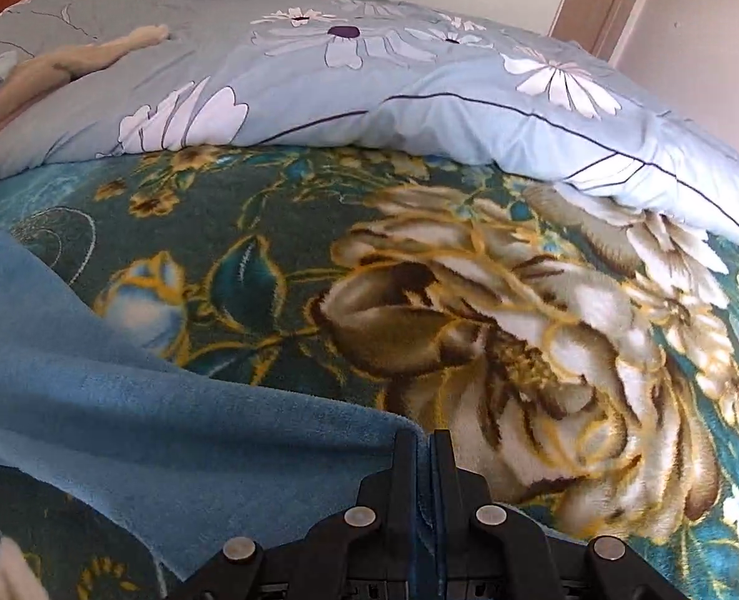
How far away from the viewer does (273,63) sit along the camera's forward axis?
242mm

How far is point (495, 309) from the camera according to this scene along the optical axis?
0.170 metres

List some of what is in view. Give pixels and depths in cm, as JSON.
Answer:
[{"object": "blanket", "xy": [544, 351], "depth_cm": 15.7}]

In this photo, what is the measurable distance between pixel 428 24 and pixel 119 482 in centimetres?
74.6

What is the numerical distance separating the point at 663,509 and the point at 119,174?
38.0cm

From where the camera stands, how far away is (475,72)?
0.795 feet

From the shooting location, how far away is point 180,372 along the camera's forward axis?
0.129 meters

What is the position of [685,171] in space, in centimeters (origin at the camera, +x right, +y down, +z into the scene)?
(26.2, -12.2, 23.2)

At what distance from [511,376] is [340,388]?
0.227ft

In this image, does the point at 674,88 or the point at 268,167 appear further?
the point at 674,88

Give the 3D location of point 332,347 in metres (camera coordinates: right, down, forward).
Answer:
(-0.015, 0.018, 0.150)

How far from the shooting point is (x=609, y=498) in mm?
112

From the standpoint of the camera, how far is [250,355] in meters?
0.144

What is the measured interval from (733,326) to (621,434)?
0.175 m

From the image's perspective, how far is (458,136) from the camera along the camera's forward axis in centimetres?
23.7

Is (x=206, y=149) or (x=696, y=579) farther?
(x=206, y=149)

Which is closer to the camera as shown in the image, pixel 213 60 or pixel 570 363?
pixel 570 363

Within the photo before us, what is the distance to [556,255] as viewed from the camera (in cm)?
20.4
